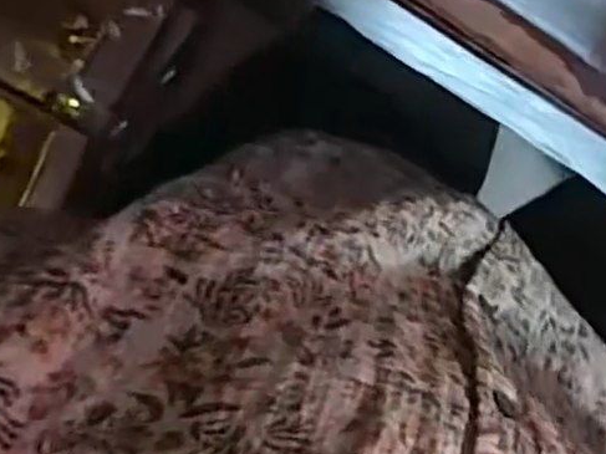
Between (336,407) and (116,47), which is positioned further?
(116,47)

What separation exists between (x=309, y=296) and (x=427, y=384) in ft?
0.170

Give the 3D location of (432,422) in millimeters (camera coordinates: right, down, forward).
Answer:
(42, 61, 259)

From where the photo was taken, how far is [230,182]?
362mm

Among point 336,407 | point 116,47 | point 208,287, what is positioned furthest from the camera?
point 116,47

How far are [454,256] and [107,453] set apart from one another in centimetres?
20.5

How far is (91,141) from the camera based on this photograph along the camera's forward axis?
3.097 feet

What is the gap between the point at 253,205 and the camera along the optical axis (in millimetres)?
346

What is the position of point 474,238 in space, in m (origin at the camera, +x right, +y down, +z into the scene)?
(0.086, 0.006, 0.403)

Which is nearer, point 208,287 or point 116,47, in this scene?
point 208,287

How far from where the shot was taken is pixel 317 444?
0.237m

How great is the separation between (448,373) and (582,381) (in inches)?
6.22

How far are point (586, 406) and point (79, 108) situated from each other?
69.2 centimetres

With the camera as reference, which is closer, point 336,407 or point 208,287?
point 336,407

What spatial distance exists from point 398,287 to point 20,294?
146 millimetres

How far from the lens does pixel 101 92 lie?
941mm

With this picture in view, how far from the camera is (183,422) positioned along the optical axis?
0.782 ft

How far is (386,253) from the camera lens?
346 millimetres

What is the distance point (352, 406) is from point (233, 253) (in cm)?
7.4

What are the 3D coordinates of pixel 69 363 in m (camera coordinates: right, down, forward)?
(-0.059, 0.036, 0.247)

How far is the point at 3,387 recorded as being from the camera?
0.233 metres

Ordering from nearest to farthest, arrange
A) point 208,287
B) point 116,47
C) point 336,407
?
point 336,407
point 208,287
point 116,47

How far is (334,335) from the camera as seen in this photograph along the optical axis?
0.271 m
